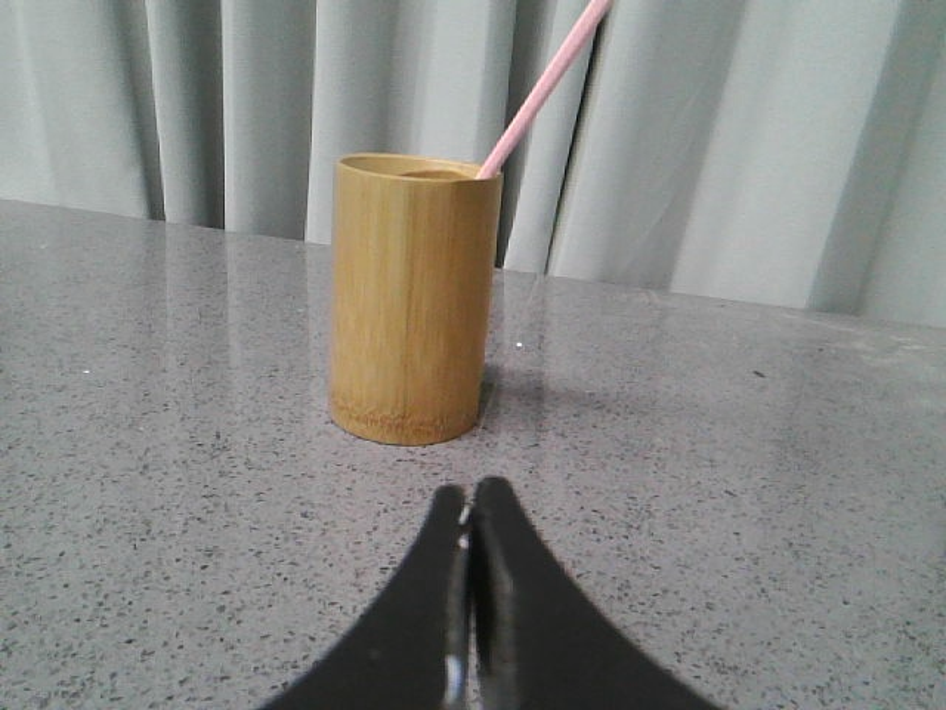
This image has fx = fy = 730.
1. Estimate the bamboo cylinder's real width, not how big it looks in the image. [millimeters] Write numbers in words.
Seventy-three millimetres
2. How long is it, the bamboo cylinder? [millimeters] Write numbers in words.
One hundred forty-eight millimetres
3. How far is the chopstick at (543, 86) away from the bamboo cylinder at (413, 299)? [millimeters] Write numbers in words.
One hundred nine millimetres
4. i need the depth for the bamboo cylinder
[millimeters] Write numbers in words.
Three hundred twenty-four millimetres
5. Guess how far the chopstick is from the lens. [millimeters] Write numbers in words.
Three hundred eighteen millimetres
